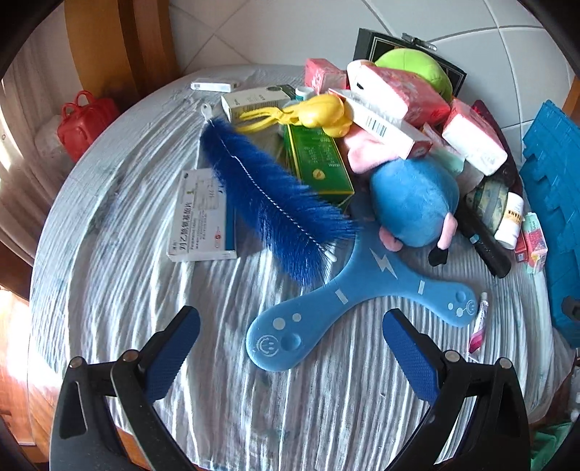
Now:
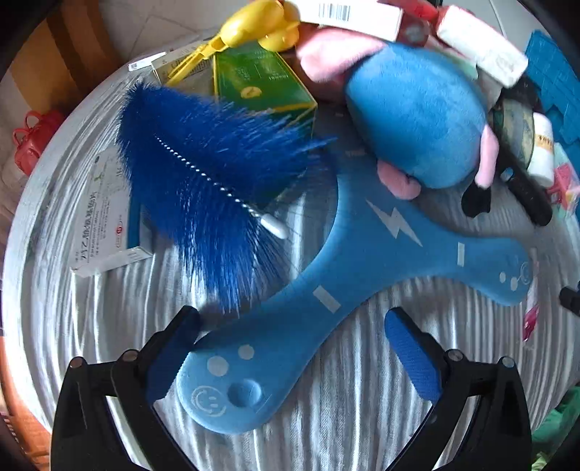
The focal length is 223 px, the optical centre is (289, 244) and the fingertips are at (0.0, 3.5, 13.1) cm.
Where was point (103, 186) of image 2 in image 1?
[197, 200]
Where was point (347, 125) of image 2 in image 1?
[368, 201]
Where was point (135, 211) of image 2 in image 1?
[230, 226]
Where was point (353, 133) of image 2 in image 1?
[371, 207]
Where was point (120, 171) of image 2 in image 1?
[213, 193]
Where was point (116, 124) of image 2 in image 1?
[191, 144]
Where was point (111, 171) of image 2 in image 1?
[203, 191]
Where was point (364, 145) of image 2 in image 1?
[374, 215]
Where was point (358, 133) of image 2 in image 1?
[372, 207]
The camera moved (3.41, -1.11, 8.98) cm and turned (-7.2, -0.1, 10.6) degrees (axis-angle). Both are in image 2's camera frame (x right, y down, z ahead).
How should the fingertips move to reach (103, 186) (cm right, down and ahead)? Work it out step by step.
Same point in image 1: (197, 200)
Lens distortion: too large to triangulate
Depth by eye ≈ 13.8 cm
Right of the camera ≈ -16.1 cm
Down from the camera ≈ -5.0 cm
Offset = (right, down, depth) - fingertips = (-16.1, -5.0, 13.8) - (0.0, 3.5, 13.1) = (-16.1, -8.5, 0.7) cm
Would the fingertips close on that exact spot? no
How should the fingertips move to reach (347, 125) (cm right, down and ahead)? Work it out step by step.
Same point in image 1: (368, 201)
Lens distortion: too large to triangulate
Depth by eye ≈ 14.6 cm
Right of the camera ≈ 4.3 cm
Down from the camera ≈ -8.9 cm
Offset = (right, down, depth) - fingertips = (4.3, -8.9, 14.6) - (0.0, 3.5, 13.1) = (4.3, -12.4, 1.5) cm
Would the fingertips close on that exact spot? no
